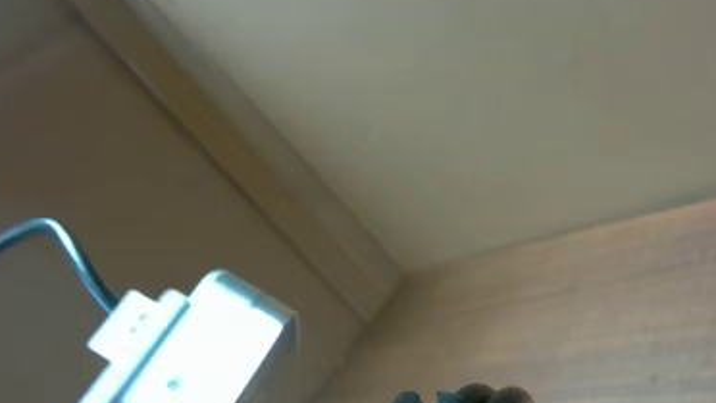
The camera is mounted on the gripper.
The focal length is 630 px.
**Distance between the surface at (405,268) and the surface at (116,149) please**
18.3 inches

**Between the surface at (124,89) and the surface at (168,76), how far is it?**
2.5 inches

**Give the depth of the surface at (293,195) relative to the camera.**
38.8 inches

